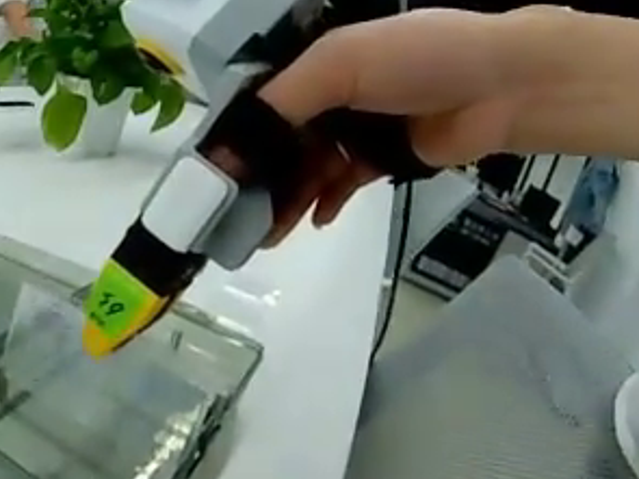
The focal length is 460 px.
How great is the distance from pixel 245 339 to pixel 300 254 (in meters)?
0.329

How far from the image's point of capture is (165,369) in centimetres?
28.4

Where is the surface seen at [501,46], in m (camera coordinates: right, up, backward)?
(0.070, 0.071, -0.149)

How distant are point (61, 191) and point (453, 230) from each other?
9.296ft

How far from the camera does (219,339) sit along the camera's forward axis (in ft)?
0.894

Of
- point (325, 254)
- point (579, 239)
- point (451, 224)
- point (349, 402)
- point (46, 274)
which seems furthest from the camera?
point (451, 224)

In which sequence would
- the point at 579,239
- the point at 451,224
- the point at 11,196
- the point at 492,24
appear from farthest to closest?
1. the point at 451,224
2. the point at 579,239
3. the point at 11,196
4. the point at 492,24

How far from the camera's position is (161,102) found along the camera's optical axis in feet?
2.232

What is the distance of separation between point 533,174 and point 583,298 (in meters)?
3.073

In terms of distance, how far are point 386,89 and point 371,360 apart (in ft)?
1.041

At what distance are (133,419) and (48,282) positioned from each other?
4.82 inches

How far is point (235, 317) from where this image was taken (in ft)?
1.280

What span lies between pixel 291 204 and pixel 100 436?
159 mm

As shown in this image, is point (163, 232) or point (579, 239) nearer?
point (163, 232)

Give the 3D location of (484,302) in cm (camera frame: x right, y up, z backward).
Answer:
(13.4, -4.5, -34.8)

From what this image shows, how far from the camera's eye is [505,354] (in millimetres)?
287

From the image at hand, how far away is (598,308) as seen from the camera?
2181 millimetres

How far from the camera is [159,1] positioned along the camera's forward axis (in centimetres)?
16.1

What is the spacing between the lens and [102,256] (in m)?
0.393

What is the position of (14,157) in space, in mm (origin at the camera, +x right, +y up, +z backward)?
(-440, 140, -561)

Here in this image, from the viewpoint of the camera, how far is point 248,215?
17.1 centimetres

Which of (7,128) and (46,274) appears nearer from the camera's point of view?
(46,274)
